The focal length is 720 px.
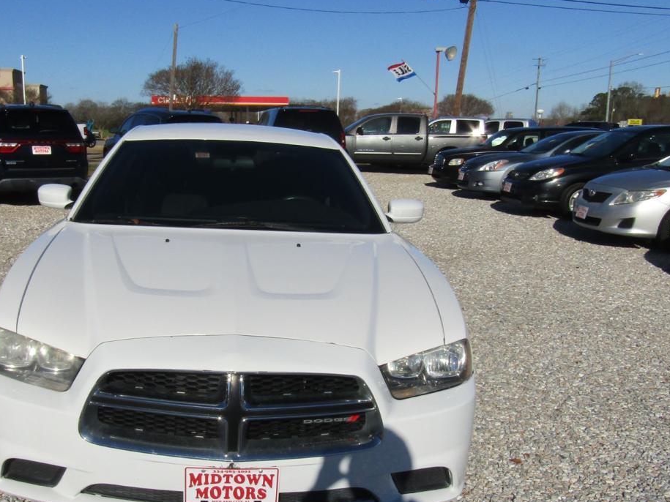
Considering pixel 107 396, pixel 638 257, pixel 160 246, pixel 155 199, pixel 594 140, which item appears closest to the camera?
pixel 107 396

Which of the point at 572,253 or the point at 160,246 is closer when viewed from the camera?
the point at 160,246

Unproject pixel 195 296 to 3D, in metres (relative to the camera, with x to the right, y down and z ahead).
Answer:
(-0.52, 0.17, 2.64)

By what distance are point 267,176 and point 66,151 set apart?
8745 millimetres

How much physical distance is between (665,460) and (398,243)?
1.73 metres

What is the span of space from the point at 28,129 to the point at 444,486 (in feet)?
35.4

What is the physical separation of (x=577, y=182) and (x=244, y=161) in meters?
9.38

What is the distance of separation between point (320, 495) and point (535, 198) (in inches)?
418

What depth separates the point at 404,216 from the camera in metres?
4.18

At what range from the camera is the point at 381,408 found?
2466 millimetres

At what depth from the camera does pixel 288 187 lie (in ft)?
13.1

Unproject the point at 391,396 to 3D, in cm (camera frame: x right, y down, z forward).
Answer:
(19, 51, 252)

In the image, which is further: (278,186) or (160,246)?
(278,186)

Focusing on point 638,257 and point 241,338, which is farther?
point 638,257

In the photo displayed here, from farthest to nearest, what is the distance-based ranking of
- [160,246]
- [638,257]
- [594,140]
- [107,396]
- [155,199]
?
1. [594,140]
2. [638,257]
3. [155,199]
4. [160,246]
5. [107,396]

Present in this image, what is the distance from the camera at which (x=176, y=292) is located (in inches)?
105

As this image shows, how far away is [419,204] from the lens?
4.31 m

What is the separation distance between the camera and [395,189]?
56.8 feet

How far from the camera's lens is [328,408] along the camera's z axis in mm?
2413

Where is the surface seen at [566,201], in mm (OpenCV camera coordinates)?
(3729, -788, 12239)

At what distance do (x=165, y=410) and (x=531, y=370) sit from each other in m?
3.29

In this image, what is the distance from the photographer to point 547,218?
43.0 ft

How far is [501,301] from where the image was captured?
6.95m
